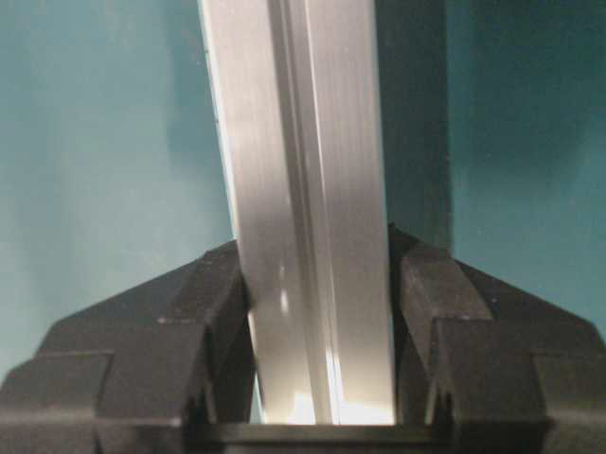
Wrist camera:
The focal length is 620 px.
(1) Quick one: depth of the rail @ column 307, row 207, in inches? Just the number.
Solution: 5.0
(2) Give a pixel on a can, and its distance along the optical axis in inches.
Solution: can not found
